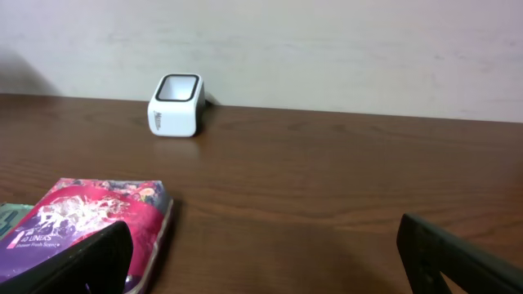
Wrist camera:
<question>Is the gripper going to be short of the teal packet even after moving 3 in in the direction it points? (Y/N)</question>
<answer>Y</answer>
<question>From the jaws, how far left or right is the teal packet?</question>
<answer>Looks like 10 in left.</answer>
